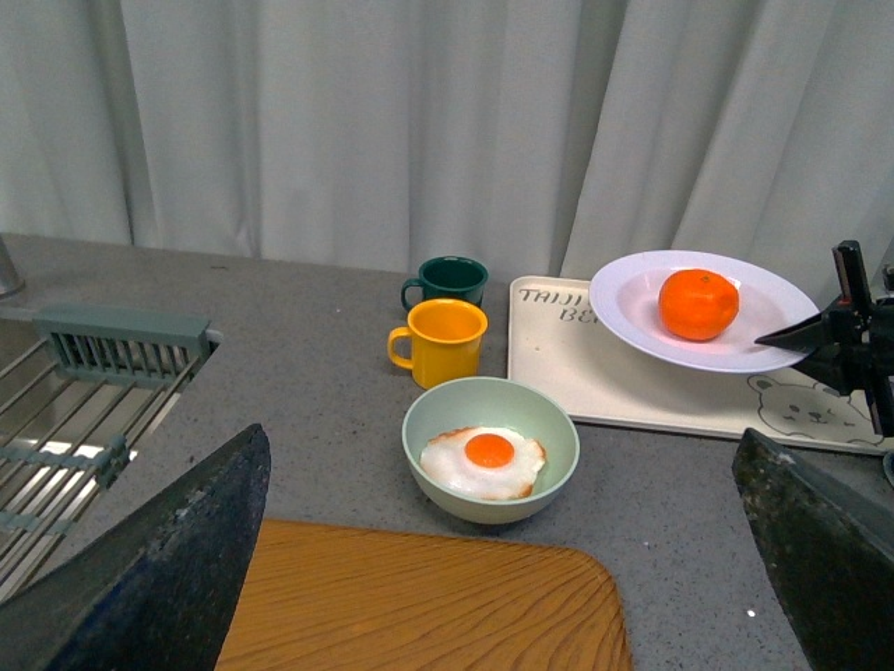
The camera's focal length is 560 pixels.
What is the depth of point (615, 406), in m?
0.55
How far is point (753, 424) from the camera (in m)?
0.54
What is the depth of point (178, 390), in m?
0.61
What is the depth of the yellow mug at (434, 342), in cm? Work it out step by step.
Actual size ≈ 8.9 cm
Opposite edges: (389, 332), (479, 352)
Size in pixels = √((479 - 389)² + (352 - 332)²) = 92 px
Distance from the camera = focal length · actual size / size in pixels = 560 · 8.9 / 92 = 54.2 cm
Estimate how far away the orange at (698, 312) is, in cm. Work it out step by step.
Actual size ≈ 7.1 cm
Opposite edges: (698, 269), (698, 340)
Size in pixels = 340 - 269 = 71 px
Distance from the camera = focal length · actual size / size in pixels = 560 · 7.1 / 71 = 56.0 cm
